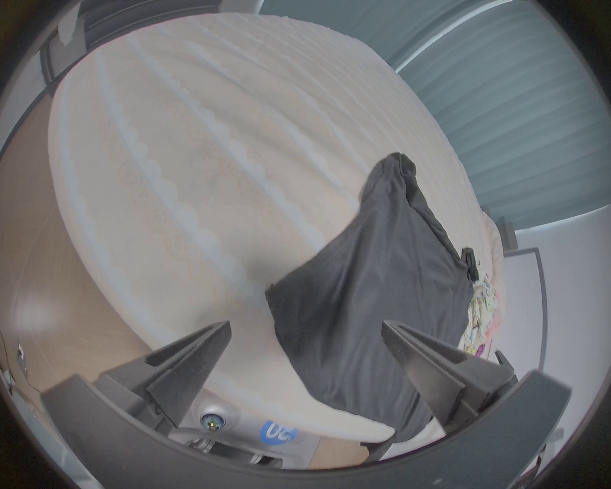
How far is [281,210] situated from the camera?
0.508ft

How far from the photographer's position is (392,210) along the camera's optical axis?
0.743 feet

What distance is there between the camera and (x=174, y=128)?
116 millimetres

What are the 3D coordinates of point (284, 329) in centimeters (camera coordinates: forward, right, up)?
(13.0, -1.8, -7.2)

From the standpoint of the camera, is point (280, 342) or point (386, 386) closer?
point (280, 342)

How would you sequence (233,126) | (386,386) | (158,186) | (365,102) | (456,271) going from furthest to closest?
(456,271)
(365,102)
(386,386)
(233,126)
(158,186)

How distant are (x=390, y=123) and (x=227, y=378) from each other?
534mm

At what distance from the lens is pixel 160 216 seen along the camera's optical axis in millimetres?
106

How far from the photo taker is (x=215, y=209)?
128mm

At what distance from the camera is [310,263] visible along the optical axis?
6.07 inches

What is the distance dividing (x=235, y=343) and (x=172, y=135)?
0.20 meters

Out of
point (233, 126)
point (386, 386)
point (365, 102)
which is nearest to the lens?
point (233, 126)

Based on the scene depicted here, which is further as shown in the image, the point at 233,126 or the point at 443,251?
the point at 443,251

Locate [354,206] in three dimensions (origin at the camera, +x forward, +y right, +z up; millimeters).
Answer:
(199, 61, 47)

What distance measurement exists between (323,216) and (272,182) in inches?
2.53

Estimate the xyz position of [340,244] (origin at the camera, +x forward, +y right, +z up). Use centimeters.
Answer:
(17.2, 3.7, 0.0)

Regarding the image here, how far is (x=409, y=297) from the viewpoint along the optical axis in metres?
0.22

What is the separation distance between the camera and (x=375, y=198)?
0.685 ft

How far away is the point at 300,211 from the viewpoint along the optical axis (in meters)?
0.16

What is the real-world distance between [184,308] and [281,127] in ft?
0.69

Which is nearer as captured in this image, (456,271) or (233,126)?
(233,126)

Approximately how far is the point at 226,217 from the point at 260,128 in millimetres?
113

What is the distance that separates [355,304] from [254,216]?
13.6cm
